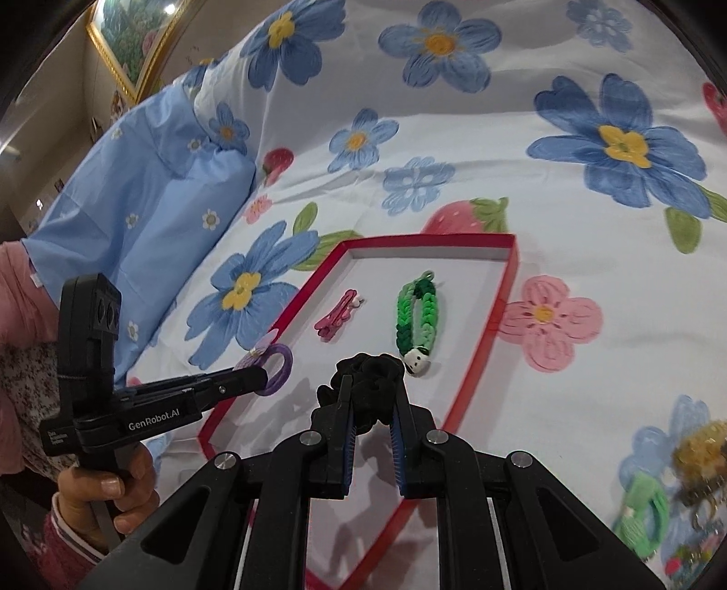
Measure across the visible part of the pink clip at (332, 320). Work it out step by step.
True size ≈ 5.6 cm
Edge pixels: (319, 335), (357, 295)
Size in the image = √((357 − 319)² + (335 − 295)²) = 55 px
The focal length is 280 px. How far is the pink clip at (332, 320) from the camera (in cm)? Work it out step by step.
Depth = focal length × true size / size in the image = 280 × 5.6 / 55 = 28.5 cm
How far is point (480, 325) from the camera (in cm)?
19.8
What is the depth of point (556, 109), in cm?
24.7
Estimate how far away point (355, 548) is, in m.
0.127
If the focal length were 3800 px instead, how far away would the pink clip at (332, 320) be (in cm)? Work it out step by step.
Depth = focal length × true size / size in the image = 3800 × 5.6 / 55 = 386.9 cm
